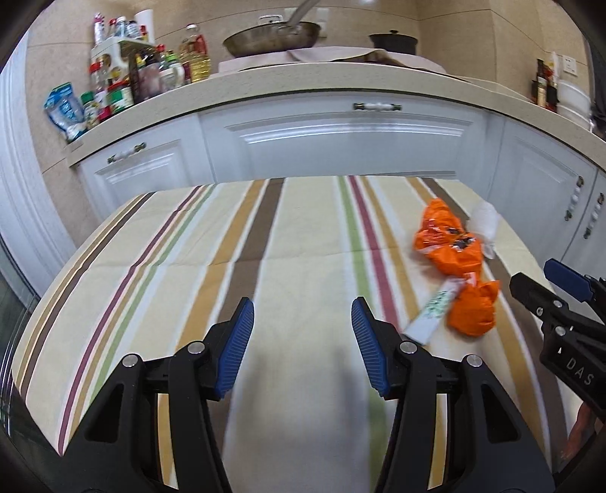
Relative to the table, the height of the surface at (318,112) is 4.1 in.
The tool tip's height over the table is 2.3 in.
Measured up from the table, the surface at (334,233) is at 0.0 in.
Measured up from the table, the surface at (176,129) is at 5.0 in.
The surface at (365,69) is 8.0 in above the table.
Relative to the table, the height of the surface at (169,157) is 2.6 in.
